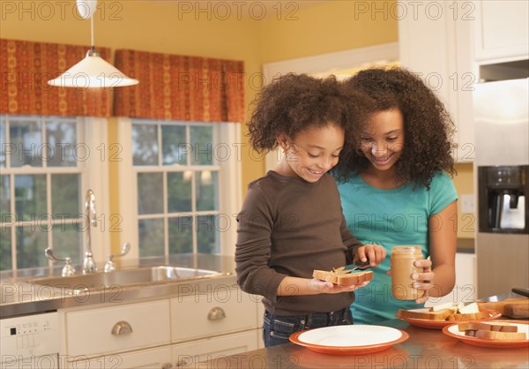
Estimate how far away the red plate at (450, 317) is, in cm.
182.6
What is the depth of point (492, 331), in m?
1.631
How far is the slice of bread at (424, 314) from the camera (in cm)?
184.4
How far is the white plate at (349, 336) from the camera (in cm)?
167.2
